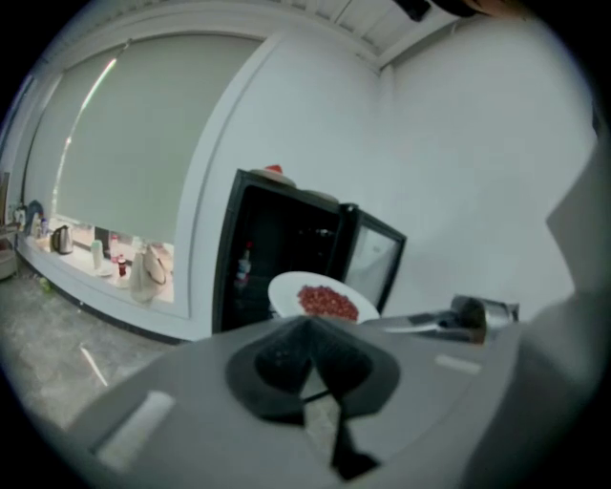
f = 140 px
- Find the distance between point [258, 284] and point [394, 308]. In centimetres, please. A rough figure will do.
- 70 cm
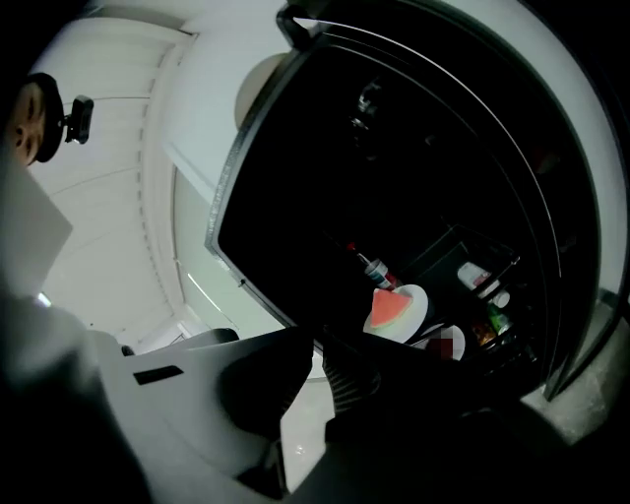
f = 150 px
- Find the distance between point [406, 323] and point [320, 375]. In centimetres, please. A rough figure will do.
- 133 cm
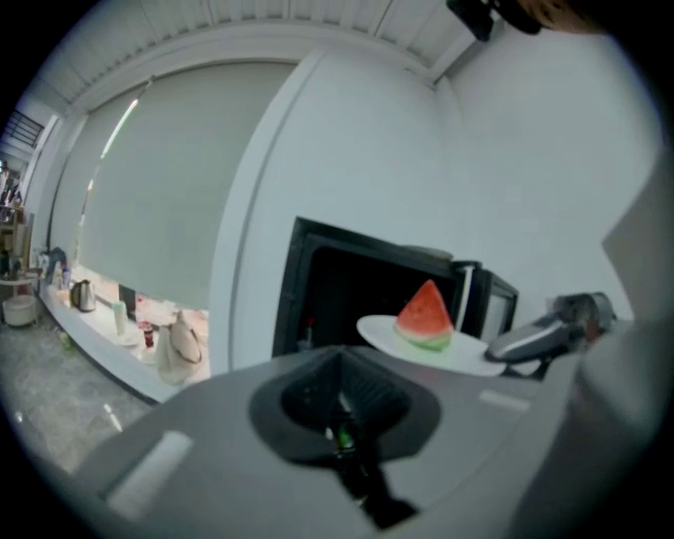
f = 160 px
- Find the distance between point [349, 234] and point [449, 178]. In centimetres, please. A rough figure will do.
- 93 cm
